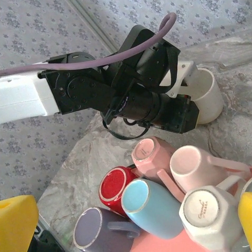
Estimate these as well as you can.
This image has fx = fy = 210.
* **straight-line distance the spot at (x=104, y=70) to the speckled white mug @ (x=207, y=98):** 221 mm
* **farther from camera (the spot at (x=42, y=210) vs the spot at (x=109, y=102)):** the spot at (x=42, y=210)
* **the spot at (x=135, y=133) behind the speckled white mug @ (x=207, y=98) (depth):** 213 mm
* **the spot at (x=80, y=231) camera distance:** 383 mm
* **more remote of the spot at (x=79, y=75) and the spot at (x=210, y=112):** the spot at (x=210, y=112)
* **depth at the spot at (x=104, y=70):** 281 mm
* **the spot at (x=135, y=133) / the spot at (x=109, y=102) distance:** 345 mm
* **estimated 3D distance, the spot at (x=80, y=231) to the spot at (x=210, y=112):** 345 mm
